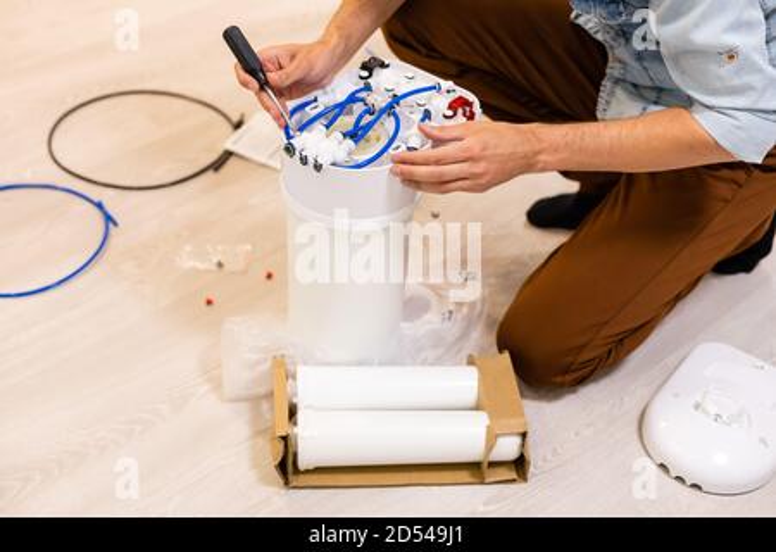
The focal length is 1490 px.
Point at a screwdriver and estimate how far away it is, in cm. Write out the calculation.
Pixel: (252, 66)
Edges: (228, 28), (294, 131)
Apparent span = √((294 − 228)² + (131 − 28)²) = 122 px
Actual span ≈ 15.5 cm
Depth = focal length × actual span ÷ apparent span = 1490 × 15.5 ÷ 122 = 189.3 cm
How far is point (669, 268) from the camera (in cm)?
206.0
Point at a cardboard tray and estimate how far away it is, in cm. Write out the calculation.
Pixel: (416, 475)
Edges: (275, 454), (526, 426)
Apparent span = √((526 − 275)² + (454 − 426)²) = 253 px
Actual span ≈ 34.1 cm
Depth = focal length × actual span ÷ apparent span = 1490 × 34.1 ÷ 253 = 200.8 cm
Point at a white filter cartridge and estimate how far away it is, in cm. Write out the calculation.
Pixel: (397, 439)
Edges: (295, 437), (521, 439)
Apparent span = √((521 − 295)² + (439 − 437)²) = 226 px
Actual span ≈ 29.8 cm
Depth = focal length × actual span ÷ apparent span = 1490 × 29.8 ÷ 226 = 196.5 cm
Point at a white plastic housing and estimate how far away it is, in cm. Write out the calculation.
Pixel: (368, 209)
Edges: (330, 361), (392, 61)
Apparent span = √((392 − 330)² + (361 − 61)²) = 306 px
Actual span ≈ 40.9 cm
Depth = focal length × actual span ÷ apparent span = 1490 × 40.9 ÷ 306 = 199.2 cm
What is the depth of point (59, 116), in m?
2.546
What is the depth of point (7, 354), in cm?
212.6
